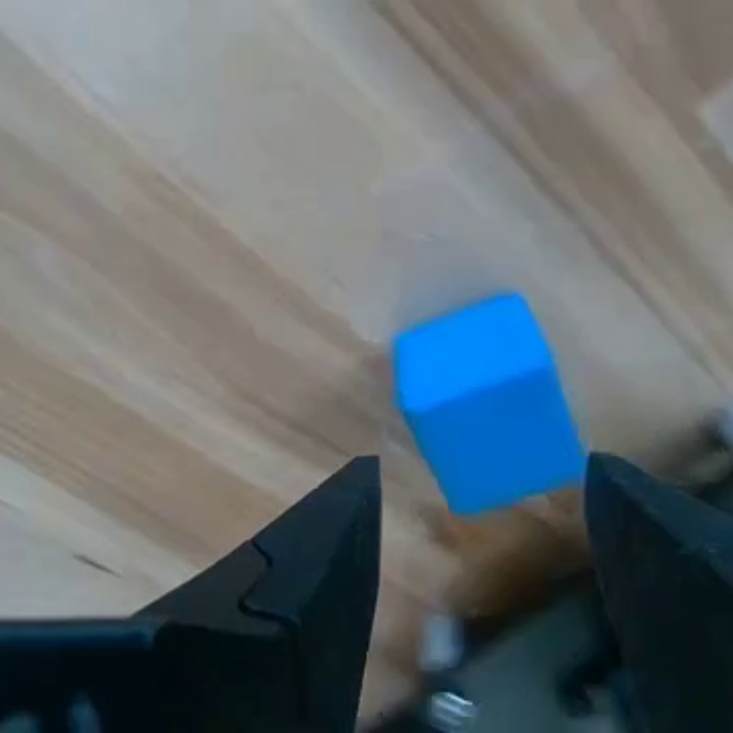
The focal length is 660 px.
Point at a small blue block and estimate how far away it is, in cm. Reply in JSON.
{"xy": [481, 398], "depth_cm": 12.6}
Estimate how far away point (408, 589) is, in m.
0.198
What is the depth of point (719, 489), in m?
0.160
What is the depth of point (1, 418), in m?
0.156
